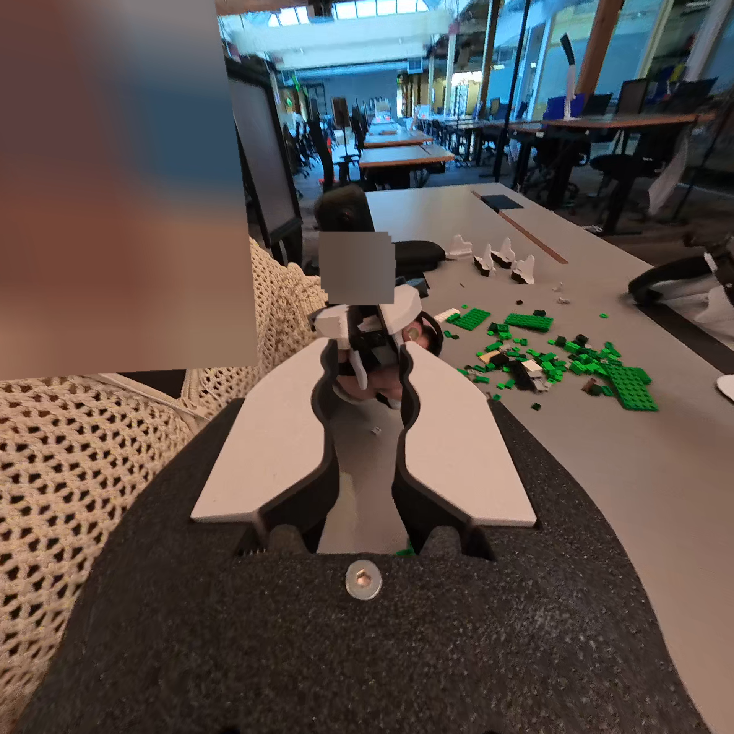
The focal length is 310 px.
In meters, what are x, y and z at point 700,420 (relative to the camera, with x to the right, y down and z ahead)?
(0.356, 0.057, 0.329)

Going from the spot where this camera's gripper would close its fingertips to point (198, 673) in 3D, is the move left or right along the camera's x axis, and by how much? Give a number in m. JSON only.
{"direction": "left", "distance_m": 0.022}

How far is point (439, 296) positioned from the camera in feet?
1.917

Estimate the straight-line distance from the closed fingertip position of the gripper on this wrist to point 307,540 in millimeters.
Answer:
202

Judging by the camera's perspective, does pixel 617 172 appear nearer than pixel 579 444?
No

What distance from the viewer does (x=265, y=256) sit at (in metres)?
0.400

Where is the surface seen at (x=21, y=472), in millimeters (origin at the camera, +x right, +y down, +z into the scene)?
(-180, 55, 160)

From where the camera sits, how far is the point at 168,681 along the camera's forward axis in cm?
4.0

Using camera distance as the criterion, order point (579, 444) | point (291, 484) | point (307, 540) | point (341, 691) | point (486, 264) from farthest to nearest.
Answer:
point (486, 264) → point (579, 444) → point (307, 540) → point (291, 484) → point (341, 691)

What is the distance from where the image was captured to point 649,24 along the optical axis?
14.046ft

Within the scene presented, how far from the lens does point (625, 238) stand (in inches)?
108.48

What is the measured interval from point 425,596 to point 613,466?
0.341 m

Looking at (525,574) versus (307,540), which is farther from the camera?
(307,540)

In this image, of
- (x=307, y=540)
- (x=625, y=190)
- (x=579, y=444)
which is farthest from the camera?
(x=625, y=190)

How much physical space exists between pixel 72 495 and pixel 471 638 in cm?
22.6

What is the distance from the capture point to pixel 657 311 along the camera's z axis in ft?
1.623

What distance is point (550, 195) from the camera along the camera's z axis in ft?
11.889

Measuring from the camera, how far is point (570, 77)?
2.719m

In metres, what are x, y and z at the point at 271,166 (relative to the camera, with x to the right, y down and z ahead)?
(-0.219, -0.459, 0.707)

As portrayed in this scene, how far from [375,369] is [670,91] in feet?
21.123

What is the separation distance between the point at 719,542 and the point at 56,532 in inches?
17.63

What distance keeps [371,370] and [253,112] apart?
0.703m

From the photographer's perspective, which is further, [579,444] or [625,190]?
[625,190]

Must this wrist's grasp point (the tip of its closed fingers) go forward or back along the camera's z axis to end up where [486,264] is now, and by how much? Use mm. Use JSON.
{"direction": "forward", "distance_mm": 565}

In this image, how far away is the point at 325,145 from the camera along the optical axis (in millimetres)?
2907

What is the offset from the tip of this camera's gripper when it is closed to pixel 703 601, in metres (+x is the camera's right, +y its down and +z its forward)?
(0.232, 0.172, 0.069)
